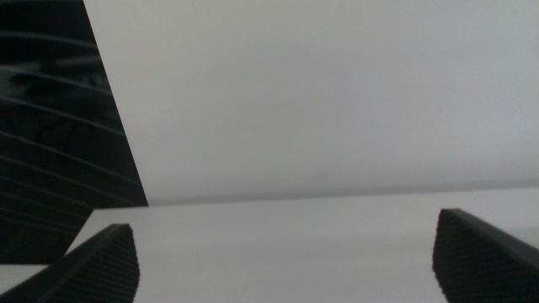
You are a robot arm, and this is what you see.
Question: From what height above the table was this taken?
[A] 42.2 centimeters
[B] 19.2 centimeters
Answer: A

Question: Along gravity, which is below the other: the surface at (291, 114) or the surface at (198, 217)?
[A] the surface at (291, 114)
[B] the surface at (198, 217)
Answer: B

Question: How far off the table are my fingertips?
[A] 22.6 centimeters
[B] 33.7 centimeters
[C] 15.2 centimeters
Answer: B

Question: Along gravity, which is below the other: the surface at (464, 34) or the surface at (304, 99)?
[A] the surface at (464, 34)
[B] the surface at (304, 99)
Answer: B

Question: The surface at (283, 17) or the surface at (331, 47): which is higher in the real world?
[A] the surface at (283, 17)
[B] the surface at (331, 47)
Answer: A

